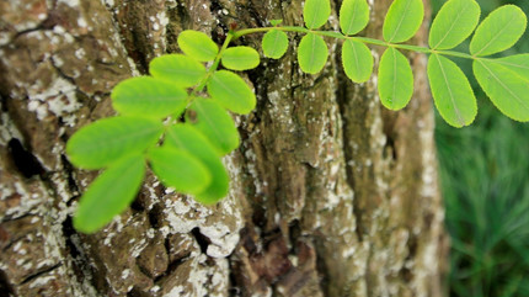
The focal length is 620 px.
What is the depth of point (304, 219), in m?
0.26
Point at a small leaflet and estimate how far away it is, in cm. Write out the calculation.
Pixel: (112, 141)
Edge pixels: (68, 153), (163, 125)
Size in the image = √((163 − 68)² + (153 − 125)²) = 99 px
True size ≈ 2.5 cm
Distance from the camera = focal length × true size / size in the image = 620 × 2.5 / 99 = 15.7 cm
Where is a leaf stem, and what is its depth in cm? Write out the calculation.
Pixel: (353, 38)
Edge pixels: (230, 33), (474, 58)
Size in the image = √((474 − 230)² + (58 − 33)²) = 245 px
True size ≈ 7.7 cm
Distance from the camera = focal length × true size / size in the image = 620 × 7.7 / 245 = 19.5 cm
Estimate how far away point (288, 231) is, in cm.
25.8
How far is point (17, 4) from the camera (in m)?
0.17
